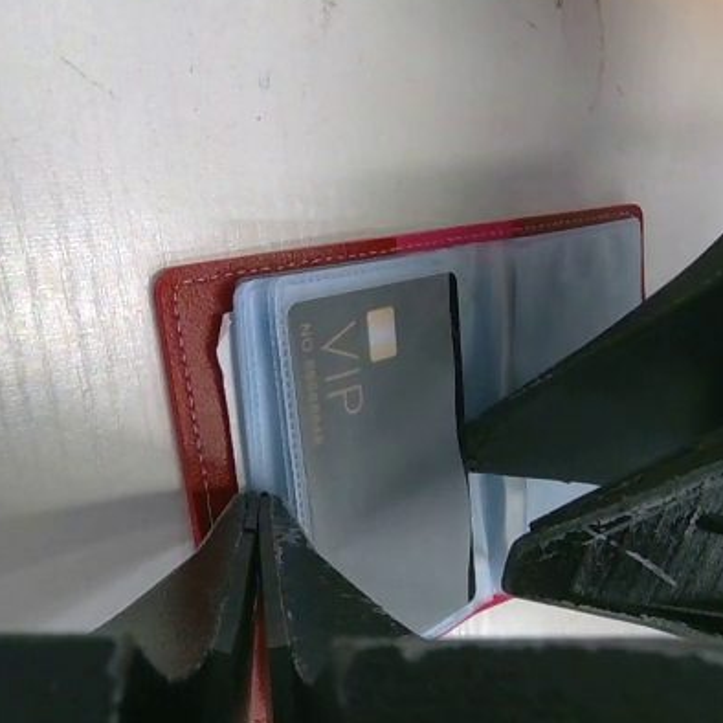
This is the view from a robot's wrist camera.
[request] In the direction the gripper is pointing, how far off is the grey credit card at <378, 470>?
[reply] about 14 mm
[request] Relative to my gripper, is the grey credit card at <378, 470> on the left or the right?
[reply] right
